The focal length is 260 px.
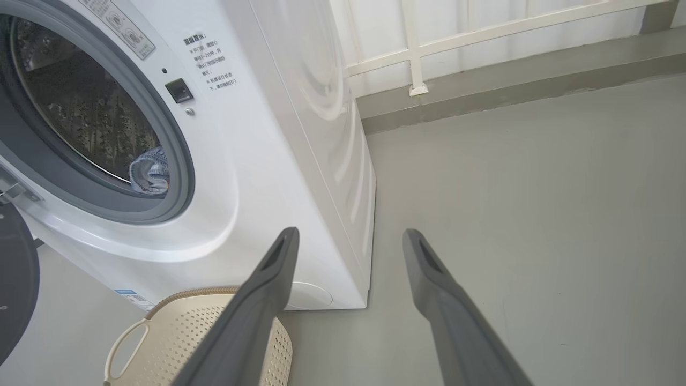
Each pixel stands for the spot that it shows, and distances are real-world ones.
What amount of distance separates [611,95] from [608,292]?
683 mm

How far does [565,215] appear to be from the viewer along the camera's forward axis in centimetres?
49.2

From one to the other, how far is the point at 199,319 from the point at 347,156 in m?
0.439

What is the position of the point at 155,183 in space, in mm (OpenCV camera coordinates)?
(-317, -13, 439)

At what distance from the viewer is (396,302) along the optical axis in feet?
1.546

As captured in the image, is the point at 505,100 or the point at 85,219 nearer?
the point at 85,219

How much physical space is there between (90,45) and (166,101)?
81mm

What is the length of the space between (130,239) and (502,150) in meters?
0.861

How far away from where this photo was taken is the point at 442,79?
3.293 feet

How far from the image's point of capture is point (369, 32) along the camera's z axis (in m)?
0.891

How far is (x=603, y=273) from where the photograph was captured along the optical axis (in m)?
0.392

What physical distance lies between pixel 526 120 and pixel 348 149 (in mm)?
619

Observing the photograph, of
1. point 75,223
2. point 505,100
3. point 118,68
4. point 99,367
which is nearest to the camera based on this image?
point 118,68

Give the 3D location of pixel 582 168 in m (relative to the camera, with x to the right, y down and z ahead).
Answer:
(0.532, -0.050, 0.564)

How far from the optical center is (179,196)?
0.360 metres

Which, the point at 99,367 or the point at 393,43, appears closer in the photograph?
the point at 99,367

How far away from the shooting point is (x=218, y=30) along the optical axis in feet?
0.681

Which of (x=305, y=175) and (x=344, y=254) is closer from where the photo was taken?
(x=305, y=175)

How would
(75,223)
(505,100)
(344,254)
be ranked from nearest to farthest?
(344,254), (75,223), (505,100)

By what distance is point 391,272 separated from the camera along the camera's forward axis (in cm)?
52.4

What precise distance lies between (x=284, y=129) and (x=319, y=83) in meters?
0.151

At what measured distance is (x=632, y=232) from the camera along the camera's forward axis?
42.2 cm

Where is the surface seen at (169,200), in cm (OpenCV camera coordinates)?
(-24.6, 1.4, 36.8)
